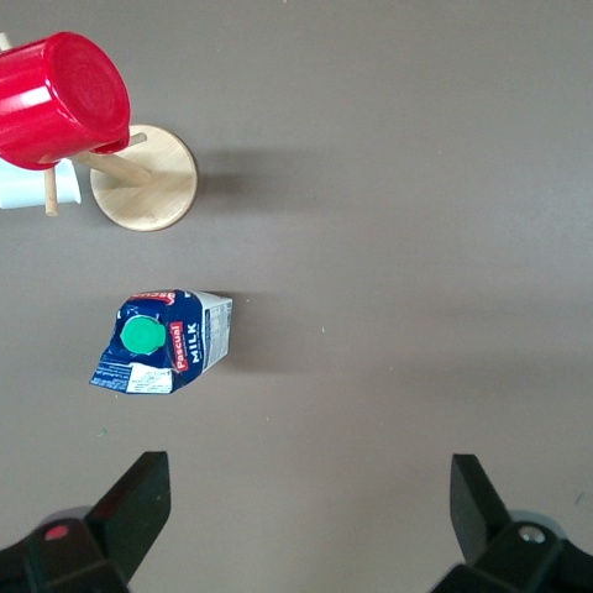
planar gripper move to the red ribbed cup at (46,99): 16.1cm to the left and 17.0cm up
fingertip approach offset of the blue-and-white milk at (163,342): 24.0cm
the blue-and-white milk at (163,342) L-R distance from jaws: 13.9cm to the left
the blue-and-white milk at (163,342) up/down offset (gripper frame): 0.7cm up
